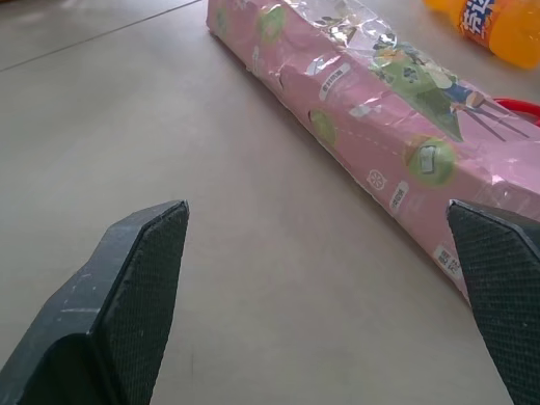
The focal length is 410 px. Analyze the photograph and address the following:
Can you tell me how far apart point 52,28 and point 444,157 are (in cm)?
26.3

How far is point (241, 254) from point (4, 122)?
143 millimetres

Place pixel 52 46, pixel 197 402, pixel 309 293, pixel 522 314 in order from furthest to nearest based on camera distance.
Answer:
pixel 52 46, pixel 309 293, pixel 197 402, pixel 522 314

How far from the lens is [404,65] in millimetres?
198

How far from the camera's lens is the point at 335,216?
19.6cm

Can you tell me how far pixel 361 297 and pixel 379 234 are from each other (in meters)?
0.036

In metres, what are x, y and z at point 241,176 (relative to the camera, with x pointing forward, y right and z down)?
(0.205, -0.014, -0.013)

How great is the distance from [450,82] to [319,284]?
11.7cm

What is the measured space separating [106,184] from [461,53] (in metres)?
0.283

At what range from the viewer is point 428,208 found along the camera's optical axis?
0.171 m

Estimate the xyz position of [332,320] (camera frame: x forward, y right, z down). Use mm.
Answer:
(161, 24, 46)

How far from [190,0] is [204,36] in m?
0.056

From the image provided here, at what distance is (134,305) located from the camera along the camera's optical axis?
0.225 feet

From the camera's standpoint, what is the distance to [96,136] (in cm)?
21.0

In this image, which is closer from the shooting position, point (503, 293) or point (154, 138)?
point (503, 293)

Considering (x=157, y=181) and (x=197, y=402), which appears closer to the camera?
(x=197, y=402)

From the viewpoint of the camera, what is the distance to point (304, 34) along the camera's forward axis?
0.702ft

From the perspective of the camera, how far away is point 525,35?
293mm

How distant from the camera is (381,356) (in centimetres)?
15.2

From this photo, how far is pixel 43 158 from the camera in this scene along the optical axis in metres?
0.196

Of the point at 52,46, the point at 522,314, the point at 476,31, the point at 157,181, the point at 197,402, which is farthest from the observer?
the point at 476,31

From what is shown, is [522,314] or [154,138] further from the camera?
[154,138]

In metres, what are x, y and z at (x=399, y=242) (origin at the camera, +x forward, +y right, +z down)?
(0.190, 0.060, 0.019)
